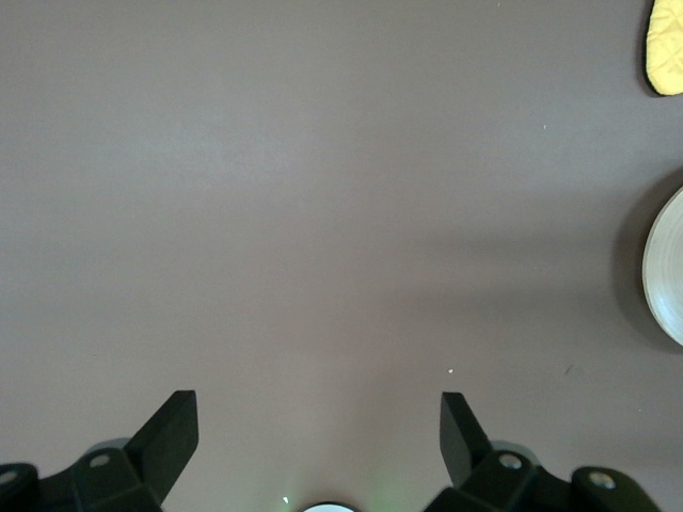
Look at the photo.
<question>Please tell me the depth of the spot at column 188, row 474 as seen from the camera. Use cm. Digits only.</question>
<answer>70.3</answer>
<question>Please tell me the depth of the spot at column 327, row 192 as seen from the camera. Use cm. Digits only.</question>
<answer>61.3</answer>
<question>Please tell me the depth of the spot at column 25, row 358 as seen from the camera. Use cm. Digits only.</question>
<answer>67.2</answer>
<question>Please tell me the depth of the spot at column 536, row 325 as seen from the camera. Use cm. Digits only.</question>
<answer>64.4</answer>
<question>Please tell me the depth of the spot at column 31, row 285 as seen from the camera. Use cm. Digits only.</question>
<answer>65.0</answer>
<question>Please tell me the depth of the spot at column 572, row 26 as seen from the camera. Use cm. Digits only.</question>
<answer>56.9</answer>
